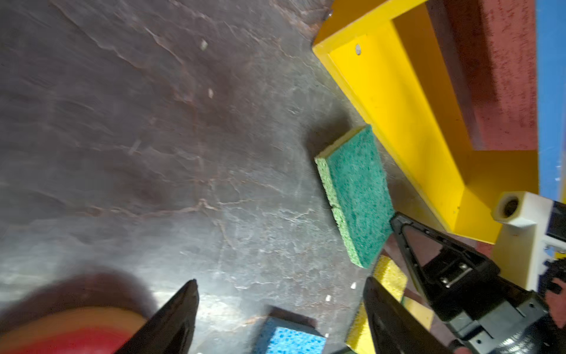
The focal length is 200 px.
If a person described the blue sponge at (286, 337) as being to the left of the pale yellow sponge at (388, 273) here, did they make an error?
=> no
Counting sideways only, which of the blue sponge at (286, 337) or the pale yellow sponge at (388, 273) sits farther from the right side of the frame?
=> the blue sponge
Sliding a ruler held flat across the picture from its top edge downward, which of the pale yellow sponge at (388, 273) or the green sponge at (348, 162) does the ruler reach first?
=> the green sponge
Would the blue sponge at (286, 337) need a longer hook than the pale yellow sponge at (388, 273) to pull it in to the camera?
=> no
